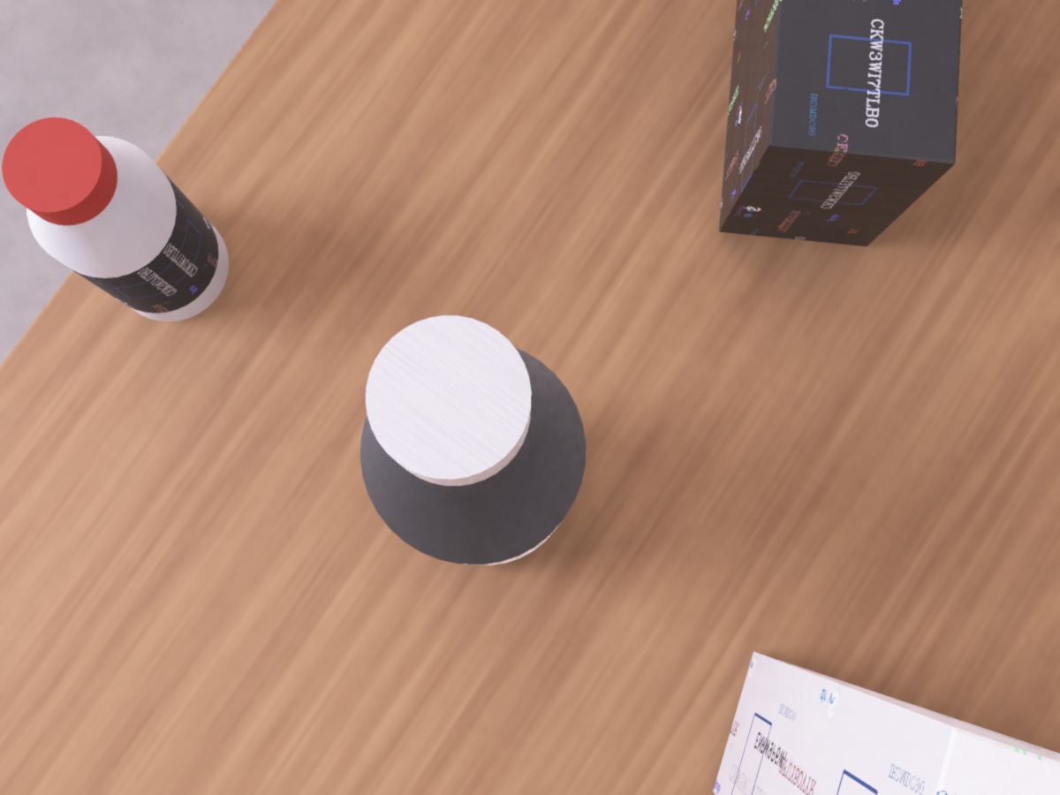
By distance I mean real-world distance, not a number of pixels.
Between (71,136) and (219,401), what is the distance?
0.130 meters

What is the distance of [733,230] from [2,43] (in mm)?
1103

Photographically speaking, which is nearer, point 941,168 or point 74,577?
point 941,168

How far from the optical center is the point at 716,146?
0.447m

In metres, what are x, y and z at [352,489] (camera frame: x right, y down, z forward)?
(-0.069, 0.036, 0.425)

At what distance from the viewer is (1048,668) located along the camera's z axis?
16.36 inches

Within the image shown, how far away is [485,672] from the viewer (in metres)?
0.415

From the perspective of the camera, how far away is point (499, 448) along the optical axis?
7.70 inches

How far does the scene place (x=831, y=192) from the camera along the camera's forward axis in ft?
1.262

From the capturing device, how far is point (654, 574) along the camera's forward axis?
0.420 metres

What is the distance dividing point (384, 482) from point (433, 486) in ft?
0.148

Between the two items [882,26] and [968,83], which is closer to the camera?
[882,26]

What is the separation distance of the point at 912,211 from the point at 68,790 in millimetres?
398

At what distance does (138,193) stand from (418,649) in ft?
0.635

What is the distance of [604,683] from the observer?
414 mm

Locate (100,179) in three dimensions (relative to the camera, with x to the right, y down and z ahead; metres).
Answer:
(-0.130, -0.066, 0.329)

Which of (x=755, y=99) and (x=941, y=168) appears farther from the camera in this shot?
(x=755, y=99)

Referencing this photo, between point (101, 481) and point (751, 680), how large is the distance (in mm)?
261

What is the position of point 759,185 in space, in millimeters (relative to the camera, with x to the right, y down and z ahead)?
(81, -75, 385)

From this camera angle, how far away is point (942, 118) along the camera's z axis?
13.81 inches

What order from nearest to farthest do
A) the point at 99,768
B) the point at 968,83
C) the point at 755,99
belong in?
the point at 755,99 < the point at 99,768 < the point at 968,83

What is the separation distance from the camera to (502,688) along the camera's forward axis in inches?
16.29

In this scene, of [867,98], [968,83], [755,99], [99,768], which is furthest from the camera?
[968,83]
